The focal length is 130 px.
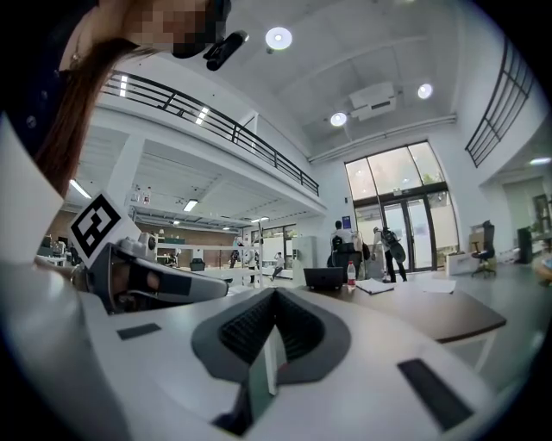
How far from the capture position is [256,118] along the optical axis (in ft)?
10.113

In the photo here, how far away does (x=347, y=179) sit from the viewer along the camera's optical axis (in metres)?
4.295

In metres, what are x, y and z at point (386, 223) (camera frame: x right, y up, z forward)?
(3.508, 0.010, 3.475)

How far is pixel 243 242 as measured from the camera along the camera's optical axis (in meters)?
2.308

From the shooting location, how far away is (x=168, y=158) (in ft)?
4.785

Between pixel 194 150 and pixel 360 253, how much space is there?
9.317ft

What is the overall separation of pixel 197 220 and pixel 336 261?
243.8cm

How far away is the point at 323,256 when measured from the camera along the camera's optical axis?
4.416 m

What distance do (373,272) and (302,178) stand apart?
3771mm

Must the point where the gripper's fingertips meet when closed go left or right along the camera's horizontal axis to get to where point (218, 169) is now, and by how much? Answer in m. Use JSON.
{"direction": "left", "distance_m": 0.942}

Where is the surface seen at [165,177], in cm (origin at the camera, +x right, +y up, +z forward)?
(-235.4, 98.3, 214.6)

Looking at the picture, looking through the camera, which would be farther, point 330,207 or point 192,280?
point 330,207

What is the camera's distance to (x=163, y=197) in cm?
275.2

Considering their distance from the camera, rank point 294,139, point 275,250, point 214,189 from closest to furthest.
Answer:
point 214,189
point 294,139
point 275,250

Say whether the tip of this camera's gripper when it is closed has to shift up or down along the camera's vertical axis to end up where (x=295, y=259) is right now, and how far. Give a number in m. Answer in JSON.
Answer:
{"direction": "down", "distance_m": 1.260}

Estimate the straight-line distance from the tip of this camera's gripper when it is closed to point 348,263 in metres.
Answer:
2.143

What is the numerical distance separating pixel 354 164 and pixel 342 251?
4.075m

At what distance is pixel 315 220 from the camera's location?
15.977 feet

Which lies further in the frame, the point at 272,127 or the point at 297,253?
the point at 297,253

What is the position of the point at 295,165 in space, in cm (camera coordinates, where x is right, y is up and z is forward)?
(54.8, 179.1, 379.7)

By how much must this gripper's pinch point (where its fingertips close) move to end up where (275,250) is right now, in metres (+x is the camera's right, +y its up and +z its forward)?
(-0.088, -1.184, 5.894)

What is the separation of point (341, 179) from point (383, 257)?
10.038 ft

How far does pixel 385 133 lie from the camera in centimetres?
312.9

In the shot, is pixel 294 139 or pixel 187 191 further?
pixel 294 139

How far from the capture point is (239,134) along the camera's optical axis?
2594mm

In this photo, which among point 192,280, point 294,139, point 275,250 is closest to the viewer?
point 192,280

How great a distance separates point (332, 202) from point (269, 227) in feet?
10.587
